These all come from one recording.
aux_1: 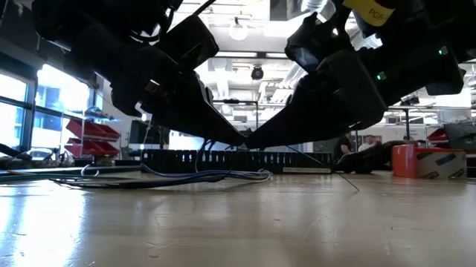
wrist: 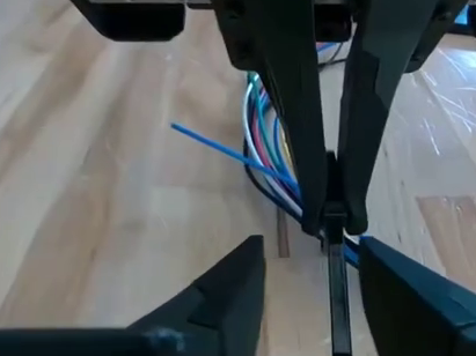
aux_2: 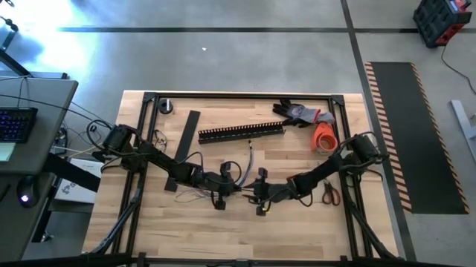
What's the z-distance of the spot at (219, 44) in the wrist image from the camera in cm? 29.8 cm
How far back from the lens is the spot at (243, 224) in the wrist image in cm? 17.5 cm
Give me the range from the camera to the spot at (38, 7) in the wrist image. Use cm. 34.4 cm
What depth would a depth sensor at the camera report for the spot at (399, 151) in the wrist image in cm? 20.8 cm
